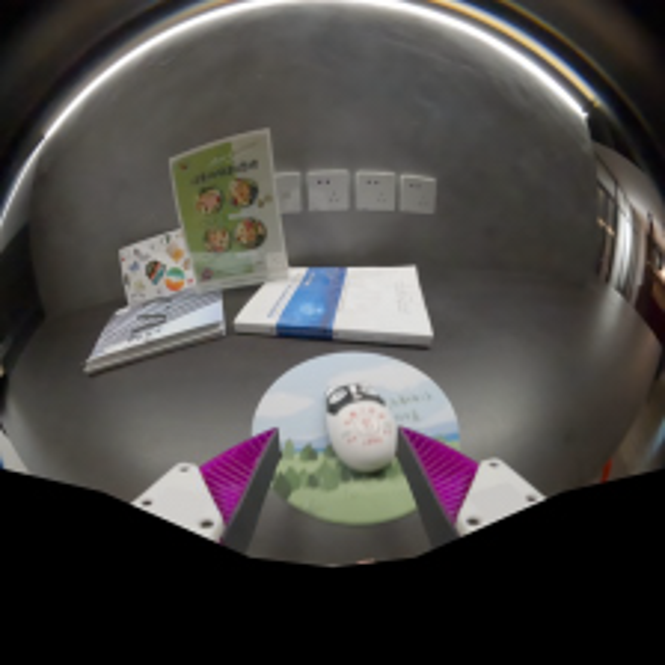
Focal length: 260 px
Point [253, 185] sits 16.3 inches from the camera.
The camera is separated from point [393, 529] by 6.3 inches.
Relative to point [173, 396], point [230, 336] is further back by 4.4 inches.
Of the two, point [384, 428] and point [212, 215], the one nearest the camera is point [384, 428].
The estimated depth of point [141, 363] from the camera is 13.2 inches.
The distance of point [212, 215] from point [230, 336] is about 9.9 inches.
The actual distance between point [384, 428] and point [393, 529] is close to 3.7 inches.
